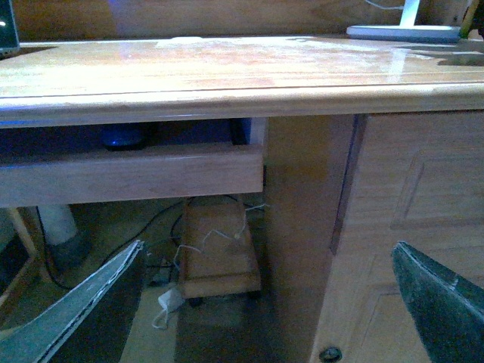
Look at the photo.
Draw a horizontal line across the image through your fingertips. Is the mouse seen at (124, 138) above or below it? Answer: above
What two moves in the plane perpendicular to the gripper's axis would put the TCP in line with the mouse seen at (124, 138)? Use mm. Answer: 121 mm to the left; 35 mm down
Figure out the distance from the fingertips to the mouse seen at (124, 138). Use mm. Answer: approx. 232 mm
